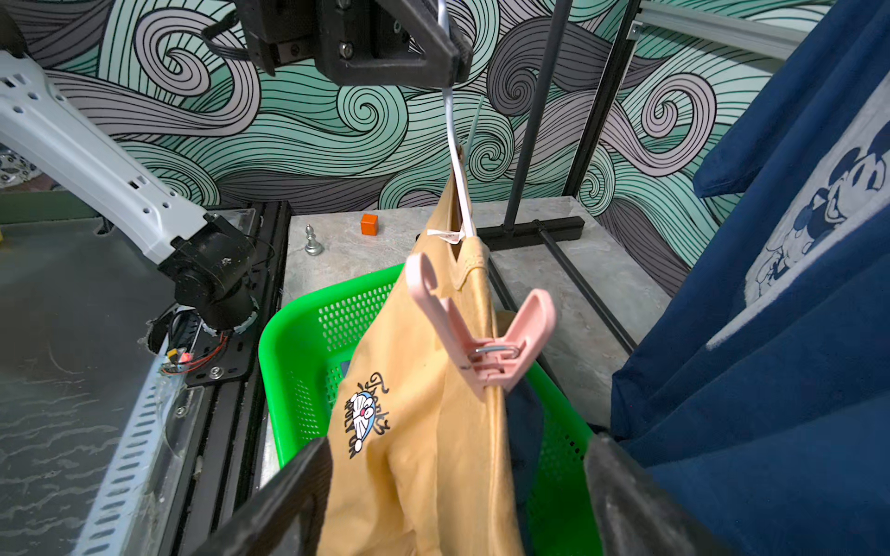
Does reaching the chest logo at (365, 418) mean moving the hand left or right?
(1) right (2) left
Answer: 2
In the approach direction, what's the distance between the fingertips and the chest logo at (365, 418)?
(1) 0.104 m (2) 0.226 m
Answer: 1
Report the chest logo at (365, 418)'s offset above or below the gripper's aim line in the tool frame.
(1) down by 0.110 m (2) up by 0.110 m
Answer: 1
